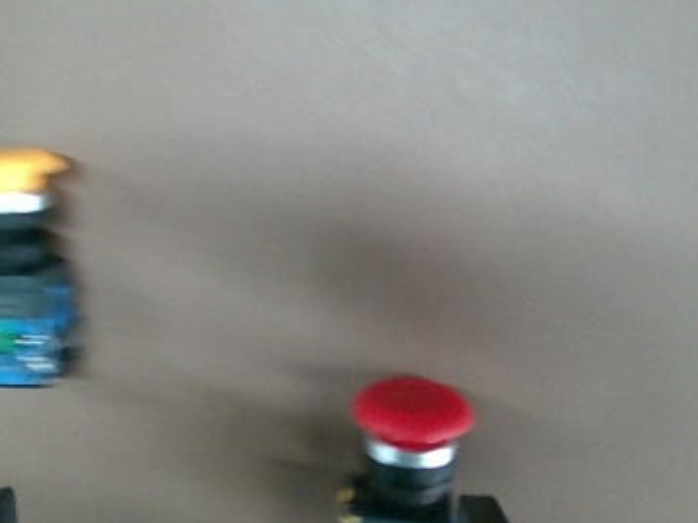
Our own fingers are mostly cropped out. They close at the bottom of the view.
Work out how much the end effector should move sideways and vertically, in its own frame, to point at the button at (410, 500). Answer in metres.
right 0.050 and down 0.035
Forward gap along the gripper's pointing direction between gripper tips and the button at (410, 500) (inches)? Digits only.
3.1
